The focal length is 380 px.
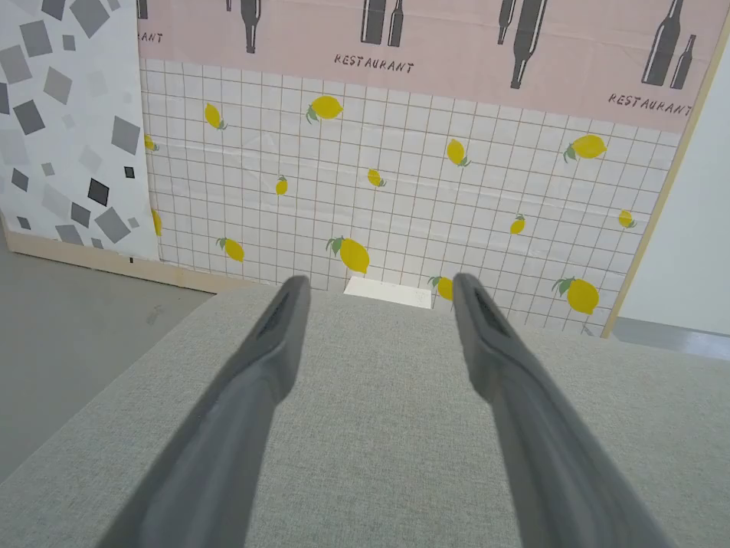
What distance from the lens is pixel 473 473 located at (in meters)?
0.261

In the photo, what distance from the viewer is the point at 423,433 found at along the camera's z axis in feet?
0.950

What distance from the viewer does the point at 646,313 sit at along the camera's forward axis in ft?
3.637

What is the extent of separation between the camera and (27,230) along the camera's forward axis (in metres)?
1.139

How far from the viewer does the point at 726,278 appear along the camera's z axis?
1.030 metres

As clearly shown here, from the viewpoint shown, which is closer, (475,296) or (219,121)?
(475,296)

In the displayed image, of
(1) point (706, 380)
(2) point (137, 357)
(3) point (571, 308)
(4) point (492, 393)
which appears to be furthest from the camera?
(3) point (571, 308)

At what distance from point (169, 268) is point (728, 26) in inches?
56.41

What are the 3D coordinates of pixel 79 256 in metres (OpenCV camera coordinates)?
(-0.888, -0.055, 1.144)

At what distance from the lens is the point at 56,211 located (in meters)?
1.084

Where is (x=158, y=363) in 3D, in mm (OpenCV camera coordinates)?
(-196, 85, 356)

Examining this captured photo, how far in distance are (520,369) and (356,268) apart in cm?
92.3

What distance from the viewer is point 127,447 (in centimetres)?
26.8

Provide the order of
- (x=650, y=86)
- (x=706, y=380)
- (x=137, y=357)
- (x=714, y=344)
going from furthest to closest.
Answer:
1. (x=714, y=344)
2. (x=137, y=357)
3. (x=650, y=86)
4. (x=706, y=380)

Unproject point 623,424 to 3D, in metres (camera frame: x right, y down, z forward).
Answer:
(0.217, 0.127, 0.313)

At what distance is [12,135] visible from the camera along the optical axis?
3.247 ft

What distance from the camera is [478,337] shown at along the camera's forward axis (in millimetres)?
92

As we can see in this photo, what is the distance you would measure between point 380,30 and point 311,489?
832 mm

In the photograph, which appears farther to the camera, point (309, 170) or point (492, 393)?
point (309, 170)

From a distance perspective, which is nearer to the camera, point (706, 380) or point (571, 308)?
point (706, 380)

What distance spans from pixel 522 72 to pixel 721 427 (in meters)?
0.707

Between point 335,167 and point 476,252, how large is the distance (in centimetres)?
40.3

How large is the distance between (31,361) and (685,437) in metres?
1.132
